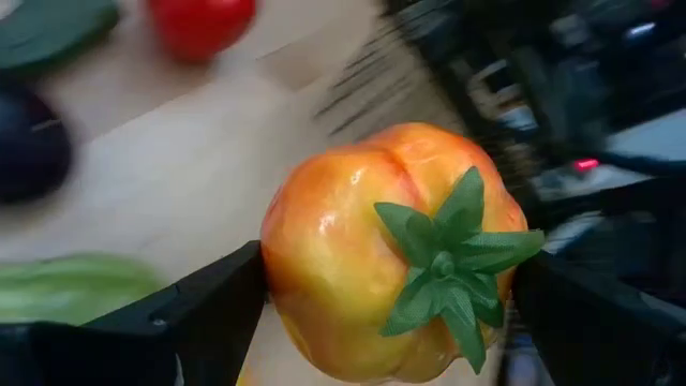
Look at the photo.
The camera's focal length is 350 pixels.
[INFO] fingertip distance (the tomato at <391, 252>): 26 mm
